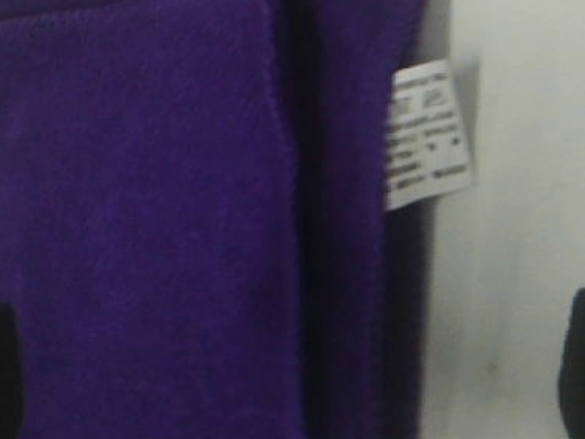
Figure out the length of the white label.
a: 29mm
b: 17mm
a: 29mm
How wide does the hand have to open to take the white label?
17mm
What's the depth to the white label?
a: 348mm
b: 167mm
c: 724mm
b: 167mm
